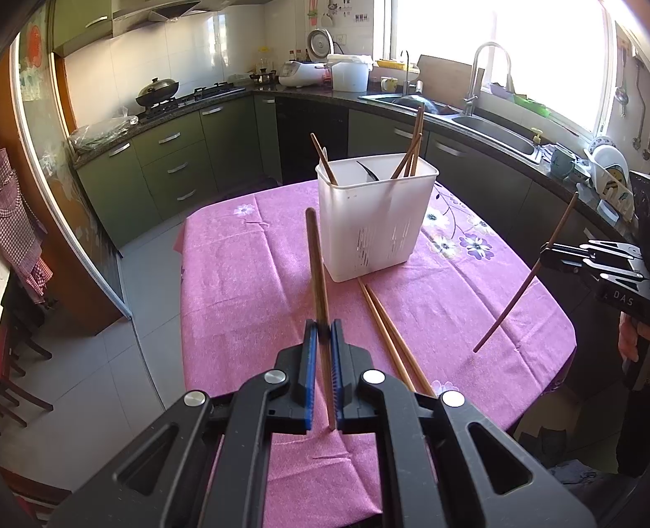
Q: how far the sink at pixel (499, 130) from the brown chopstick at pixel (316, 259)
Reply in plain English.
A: roughly 1.235 metres
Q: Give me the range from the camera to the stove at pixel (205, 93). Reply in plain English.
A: About 1.377 metres from the camera.
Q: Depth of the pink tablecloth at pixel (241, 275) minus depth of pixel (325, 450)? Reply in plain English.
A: 0.163 metres behind.
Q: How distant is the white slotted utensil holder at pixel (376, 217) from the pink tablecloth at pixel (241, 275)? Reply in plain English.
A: 0.217 metres or so.
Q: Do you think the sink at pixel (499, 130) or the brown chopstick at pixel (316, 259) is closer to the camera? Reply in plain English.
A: The closer one is the brown chopstick.
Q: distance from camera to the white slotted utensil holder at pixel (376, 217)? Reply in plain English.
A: I'd say 0.292 metres.
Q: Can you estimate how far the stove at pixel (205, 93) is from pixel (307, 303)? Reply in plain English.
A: I'd say 1.833 metres.
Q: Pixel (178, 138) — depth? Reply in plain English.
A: Roughly 1.273 metres.
